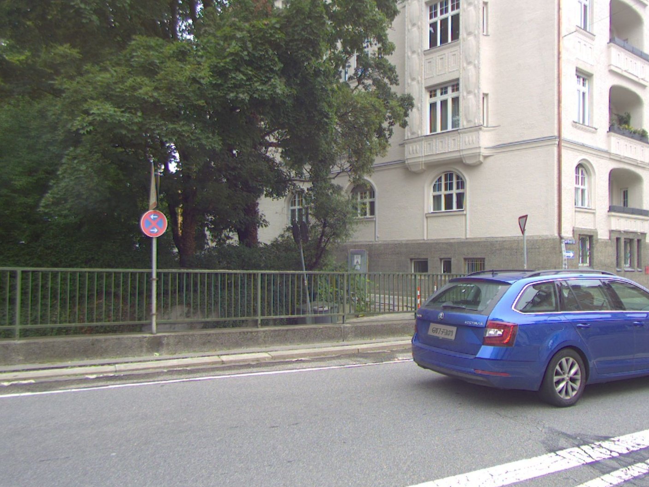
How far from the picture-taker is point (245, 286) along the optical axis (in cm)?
1465

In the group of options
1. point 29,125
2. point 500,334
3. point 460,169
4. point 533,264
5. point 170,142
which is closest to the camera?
point 500,334

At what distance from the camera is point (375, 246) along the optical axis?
24.0 meters

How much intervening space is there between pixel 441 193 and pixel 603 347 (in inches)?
693

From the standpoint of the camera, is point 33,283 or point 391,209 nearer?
point 33,283

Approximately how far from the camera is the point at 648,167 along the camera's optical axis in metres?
23.6

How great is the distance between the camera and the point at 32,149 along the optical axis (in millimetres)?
12241

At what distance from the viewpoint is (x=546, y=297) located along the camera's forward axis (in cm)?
665

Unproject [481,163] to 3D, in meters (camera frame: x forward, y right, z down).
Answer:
(20.65, 7.12, -3.48)

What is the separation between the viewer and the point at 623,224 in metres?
21.8

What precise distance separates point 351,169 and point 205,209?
5.39 m

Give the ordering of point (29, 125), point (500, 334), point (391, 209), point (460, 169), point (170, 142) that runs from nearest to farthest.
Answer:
point (500, 334)
point (170, 142)
point (29, 125)
point (460, 169)
point (391, 209)

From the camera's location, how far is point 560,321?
491 cm

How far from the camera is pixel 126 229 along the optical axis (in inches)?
503

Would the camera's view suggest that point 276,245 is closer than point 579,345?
No

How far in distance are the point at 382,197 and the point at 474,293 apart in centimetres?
1923

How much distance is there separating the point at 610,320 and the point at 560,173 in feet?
51.6

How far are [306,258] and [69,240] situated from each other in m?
8.88

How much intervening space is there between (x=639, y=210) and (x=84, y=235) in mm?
24252

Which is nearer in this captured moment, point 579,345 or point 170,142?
point 579,345

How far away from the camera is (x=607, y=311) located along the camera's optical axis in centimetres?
532

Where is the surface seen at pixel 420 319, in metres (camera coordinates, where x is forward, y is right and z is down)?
(5.26, 1.11, 0.85)

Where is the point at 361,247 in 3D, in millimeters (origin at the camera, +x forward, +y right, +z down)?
(24371, 2017, 230)
